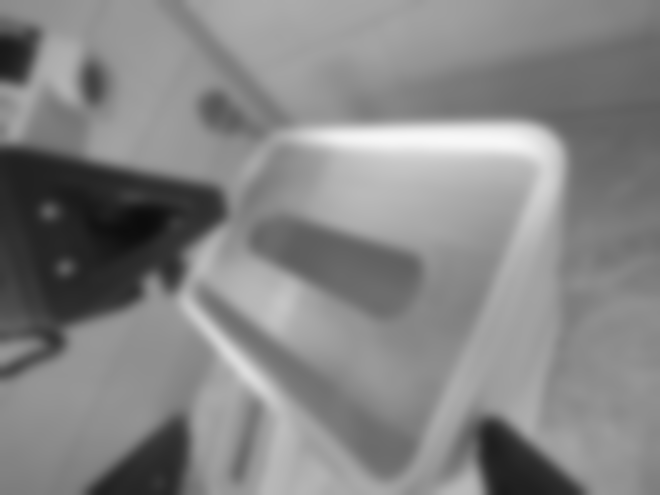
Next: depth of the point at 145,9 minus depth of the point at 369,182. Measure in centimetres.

40.9

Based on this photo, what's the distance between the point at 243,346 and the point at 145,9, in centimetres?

67.5

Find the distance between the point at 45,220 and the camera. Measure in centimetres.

12.7

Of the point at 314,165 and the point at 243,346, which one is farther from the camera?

point at 314,165

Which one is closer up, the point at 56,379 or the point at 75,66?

point at 75,66

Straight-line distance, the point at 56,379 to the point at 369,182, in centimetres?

70.5

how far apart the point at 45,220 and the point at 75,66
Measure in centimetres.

9.3

